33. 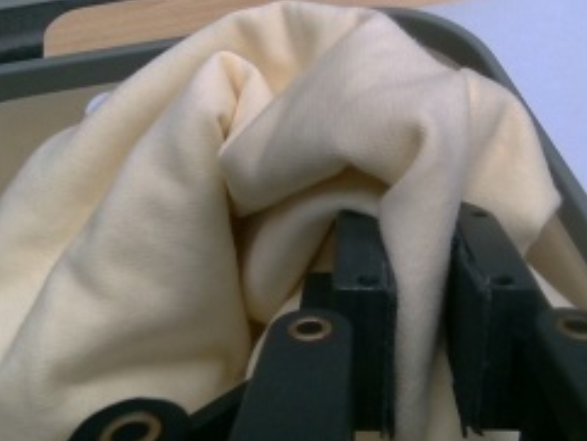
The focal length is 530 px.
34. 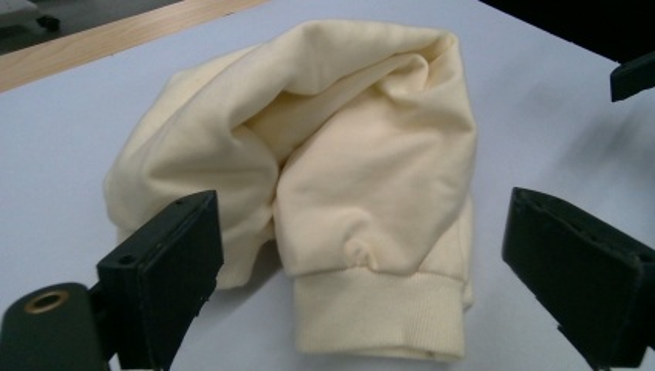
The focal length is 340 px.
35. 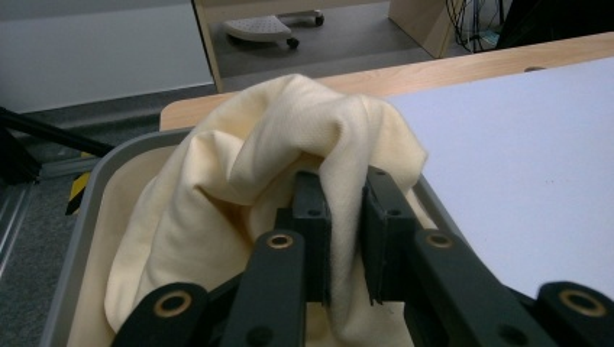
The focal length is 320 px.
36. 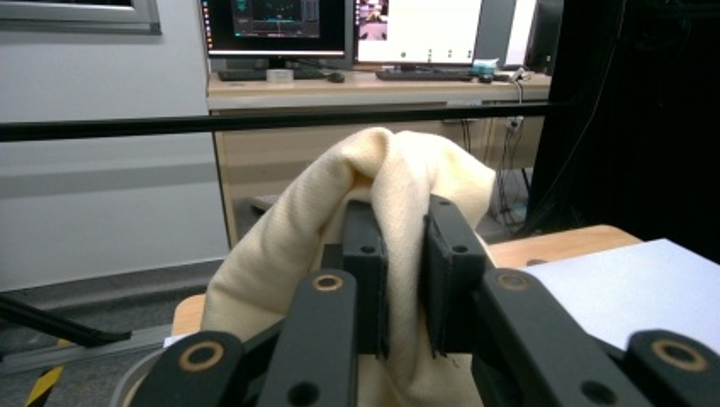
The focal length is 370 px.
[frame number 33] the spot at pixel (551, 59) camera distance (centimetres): 30
